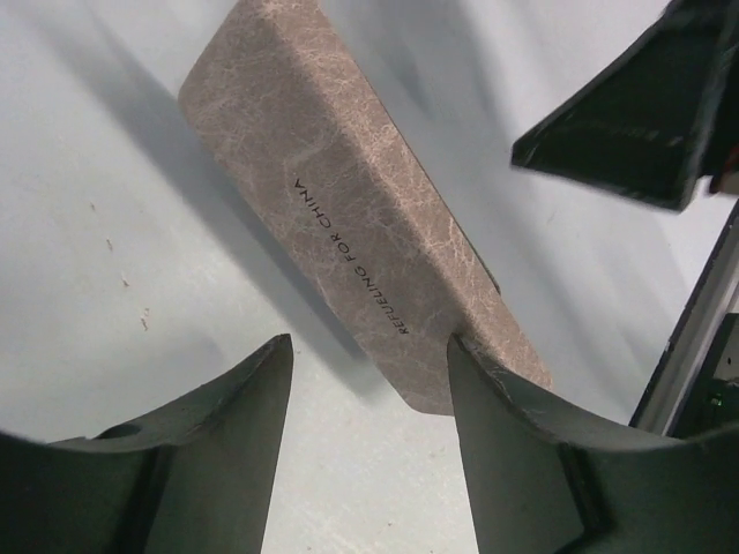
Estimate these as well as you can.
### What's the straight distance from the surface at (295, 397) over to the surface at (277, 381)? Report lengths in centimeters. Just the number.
6.6

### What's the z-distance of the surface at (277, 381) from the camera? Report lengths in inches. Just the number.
5.0

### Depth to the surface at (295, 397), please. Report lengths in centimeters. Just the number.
19.0

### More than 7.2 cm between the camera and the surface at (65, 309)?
Yes.

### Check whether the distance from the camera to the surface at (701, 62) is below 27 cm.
Yes.

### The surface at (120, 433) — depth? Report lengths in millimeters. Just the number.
72

